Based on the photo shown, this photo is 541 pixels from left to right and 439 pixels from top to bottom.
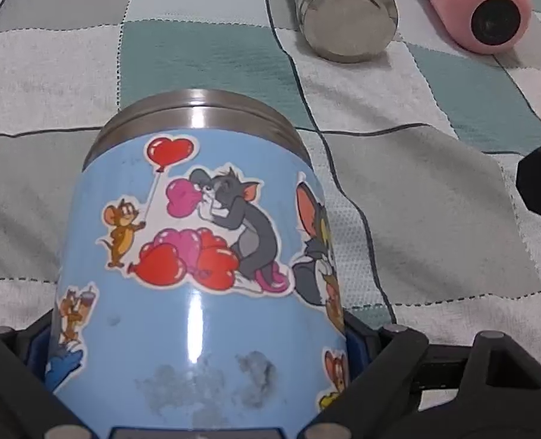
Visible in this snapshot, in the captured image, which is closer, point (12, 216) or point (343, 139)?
point (12, 216)

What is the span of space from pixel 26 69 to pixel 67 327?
8.13 inches

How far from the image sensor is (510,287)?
19.6 cm

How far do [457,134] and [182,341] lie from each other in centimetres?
23.0

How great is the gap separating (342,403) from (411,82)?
0.827ft

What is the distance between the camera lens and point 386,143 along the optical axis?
0.769 ft

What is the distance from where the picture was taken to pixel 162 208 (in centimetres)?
9.8

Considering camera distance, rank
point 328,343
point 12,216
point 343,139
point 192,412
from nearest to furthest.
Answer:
point 192,412 < point 328,343 < point 12,216 < point 343,139

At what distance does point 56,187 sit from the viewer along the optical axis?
0.19m

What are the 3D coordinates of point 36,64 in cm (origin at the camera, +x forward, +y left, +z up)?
(23.3, 14.1, 9.5)

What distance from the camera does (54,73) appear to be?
23.0cm

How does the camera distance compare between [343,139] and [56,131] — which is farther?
[343,139]

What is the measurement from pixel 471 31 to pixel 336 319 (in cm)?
30.2

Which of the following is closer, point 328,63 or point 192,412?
point 192,412

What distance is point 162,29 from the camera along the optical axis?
26.9cm

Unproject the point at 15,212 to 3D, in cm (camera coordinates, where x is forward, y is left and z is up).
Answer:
(16.6, 10.7, 0.2)

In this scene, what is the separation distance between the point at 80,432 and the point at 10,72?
0.797 feet

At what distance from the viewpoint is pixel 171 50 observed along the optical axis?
0.26m

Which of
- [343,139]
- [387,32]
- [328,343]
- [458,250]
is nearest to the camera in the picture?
[328,343]

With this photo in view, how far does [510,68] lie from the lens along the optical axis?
0.32m

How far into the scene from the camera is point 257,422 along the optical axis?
7.9 centimetres

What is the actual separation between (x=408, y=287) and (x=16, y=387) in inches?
6.24

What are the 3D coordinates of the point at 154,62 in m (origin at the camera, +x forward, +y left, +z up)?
(0.246, 0.067, 0.094)
